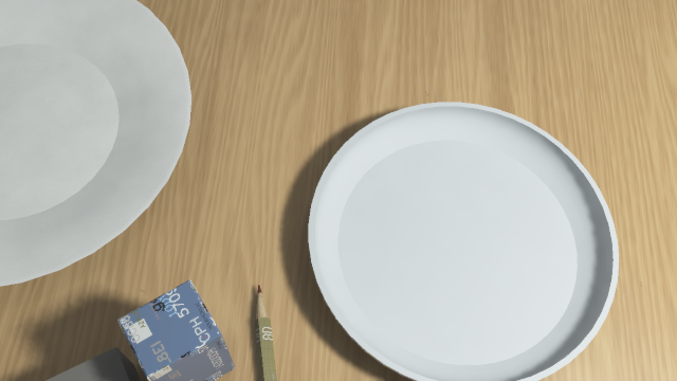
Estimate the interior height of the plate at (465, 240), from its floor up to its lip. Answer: ~17 mm
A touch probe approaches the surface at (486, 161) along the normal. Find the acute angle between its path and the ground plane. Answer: ~90 degrees
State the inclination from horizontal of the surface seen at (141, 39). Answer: ~22 degrees
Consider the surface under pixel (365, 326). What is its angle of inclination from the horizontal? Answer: ~30 degrees
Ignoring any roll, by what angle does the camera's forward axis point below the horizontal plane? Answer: ~64 degrees
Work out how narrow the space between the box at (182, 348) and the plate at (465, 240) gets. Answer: ~56 mm
